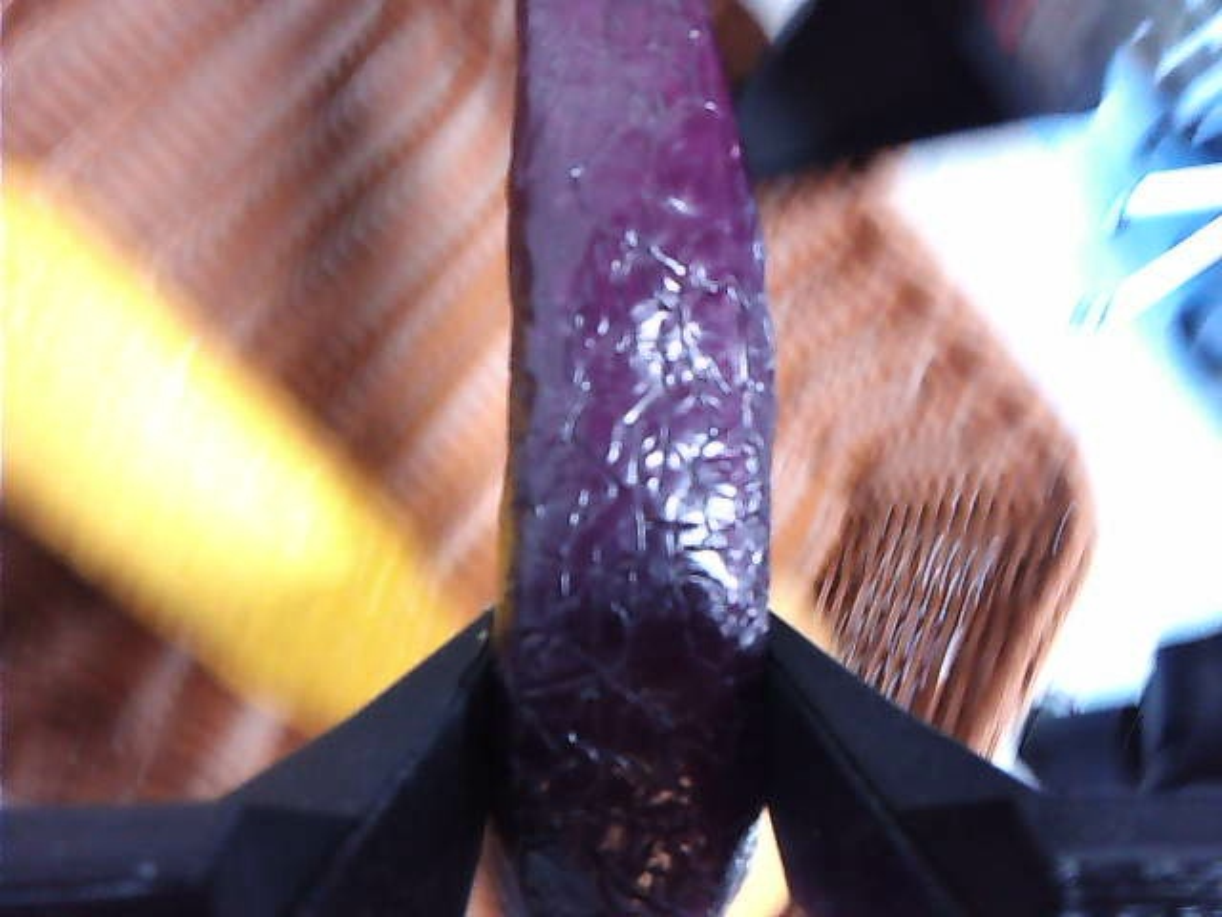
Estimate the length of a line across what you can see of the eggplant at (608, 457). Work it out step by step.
True span ~ 3.0 cm
Edge pixels: (511, 455), (770, 463)
Span in pixels = sqrt((770 - 511)**2 + (463 - 455)**2) = 259 px
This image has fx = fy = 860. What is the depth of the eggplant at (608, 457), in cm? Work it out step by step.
Depth = focal length * true span / span in pixels = 860 * 3.0 / 259 = 10.0 cm
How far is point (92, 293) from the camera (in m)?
0.171
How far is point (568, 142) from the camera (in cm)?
10.3
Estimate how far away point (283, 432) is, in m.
0.186
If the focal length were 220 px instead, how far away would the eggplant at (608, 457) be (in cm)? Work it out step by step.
Depth = focal length * true span / span in pixels = 220 * 3.0 / 259 = 2.5 cm
